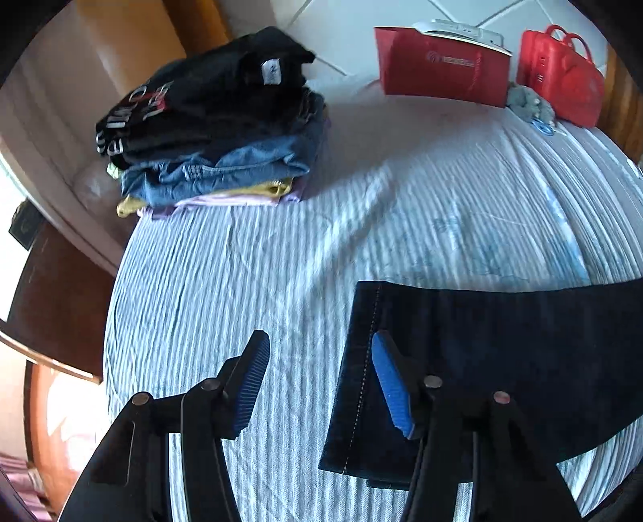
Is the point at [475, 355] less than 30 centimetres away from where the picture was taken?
Yes

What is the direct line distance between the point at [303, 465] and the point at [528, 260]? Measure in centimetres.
29.0 centimetres

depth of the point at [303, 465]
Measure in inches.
6.0 inches

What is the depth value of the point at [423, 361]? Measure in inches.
6.5 inches

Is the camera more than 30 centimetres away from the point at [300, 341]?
No

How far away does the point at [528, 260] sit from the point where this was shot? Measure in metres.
0.192 metres

